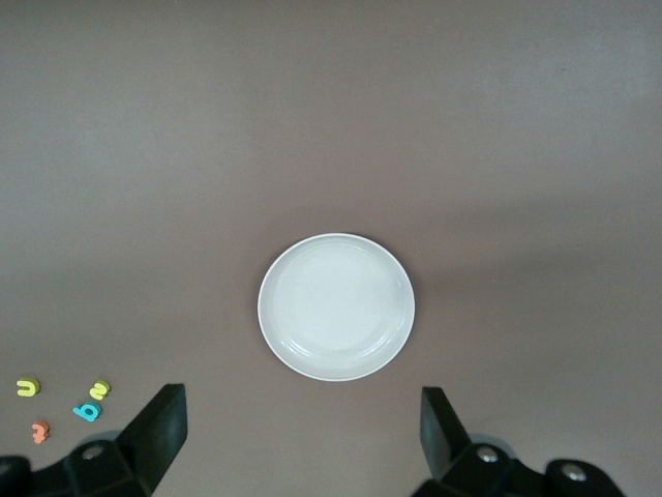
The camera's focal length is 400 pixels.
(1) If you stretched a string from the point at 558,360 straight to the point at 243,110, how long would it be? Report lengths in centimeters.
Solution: 52.9
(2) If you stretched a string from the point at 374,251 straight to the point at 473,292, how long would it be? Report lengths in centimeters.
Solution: 14.5
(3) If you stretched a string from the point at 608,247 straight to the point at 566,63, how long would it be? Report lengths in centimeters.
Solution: 23.6
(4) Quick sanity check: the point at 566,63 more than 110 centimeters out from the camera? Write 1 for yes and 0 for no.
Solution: 0
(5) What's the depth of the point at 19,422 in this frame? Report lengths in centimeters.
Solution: 56.7
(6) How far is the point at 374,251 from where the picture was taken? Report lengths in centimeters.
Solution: 50.1
